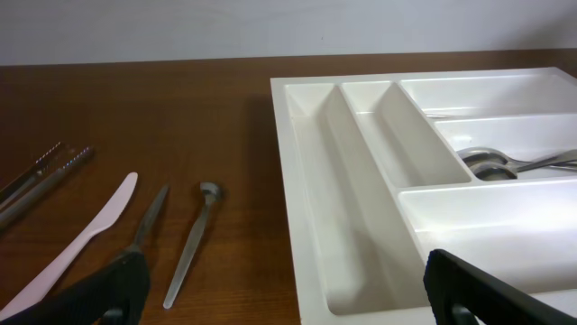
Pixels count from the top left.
Query: Which is closer to the camera if you compare the spot at pixel (540, 205) and the spot at pixel (499, 90)?
A: the spot at pixel (540, 205) B: the spot at pixel (499, 90)
Result: A: the spot at pixel (540, 205)
Query: How far is the spot at pixel (317, 59) to the spot at pixel (100, 115)?
A: 68.4 cm B: 22.8 cm C: 39.5 cm
Result: C: 39.5 cm
Query: Is the spot at pixel (319, 21) or the spot at pixel (356, 221) the nearer one?
A: the spot at pixel (356, 221) B: the spot at pixel (319, 21)
Result: A: the spot at pixel (356, 221)
Query: Let me know the depth of the spot at pixel (100, 115).
A: 30.4 cm B: 42.9 cm C: 85.5 cm D: 60.6 cm
Result: B: 42.9 cm
Query: Is the spot at pixel (317, 59) further away from the camera than the spot at pixel (188, 249)?
A: Yes B: No
Result: A: Yes
